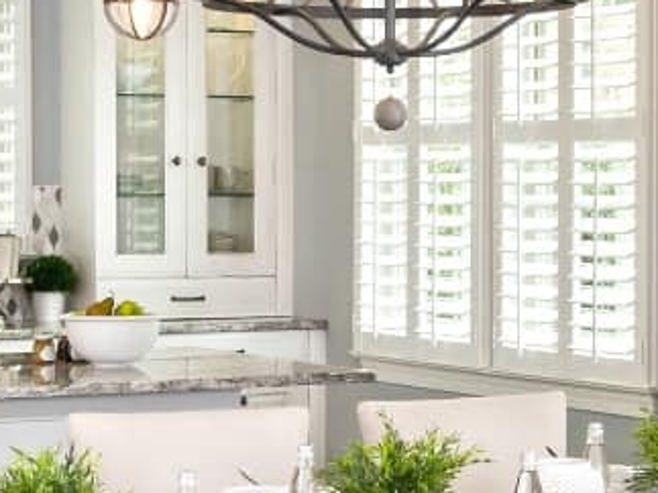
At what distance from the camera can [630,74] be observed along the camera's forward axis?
6576 millimetres

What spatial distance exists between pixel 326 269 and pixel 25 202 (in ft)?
3.39

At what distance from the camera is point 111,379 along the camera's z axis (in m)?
6.02

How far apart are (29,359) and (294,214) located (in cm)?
199

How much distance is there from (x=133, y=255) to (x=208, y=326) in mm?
360

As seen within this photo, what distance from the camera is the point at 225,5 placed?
146 inches

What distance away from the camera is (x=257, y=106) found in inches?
335

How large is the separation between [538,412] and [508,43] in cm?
243

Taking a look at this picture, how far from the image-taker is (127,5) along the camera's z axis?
7.18 metres

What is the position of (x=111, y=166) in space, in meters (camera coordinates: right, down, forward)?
(-0.71, -0.26, 8.32)

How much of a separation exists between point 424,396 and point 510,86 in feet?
3.34

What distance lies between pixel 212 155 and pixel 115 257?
48cm

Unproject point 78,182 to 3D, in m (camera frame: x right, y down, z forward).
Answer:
(-0.83, -0.21, 8.44)

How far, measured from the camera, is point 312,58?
846cm

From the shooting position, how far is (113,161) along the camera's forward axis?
8.33m

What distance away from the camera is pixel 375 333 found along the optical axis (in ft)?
25.9

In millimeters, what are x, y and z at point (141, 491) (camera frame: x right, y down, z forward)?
(-329, 433, 4494)

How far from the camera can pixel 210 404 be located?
6146 mm
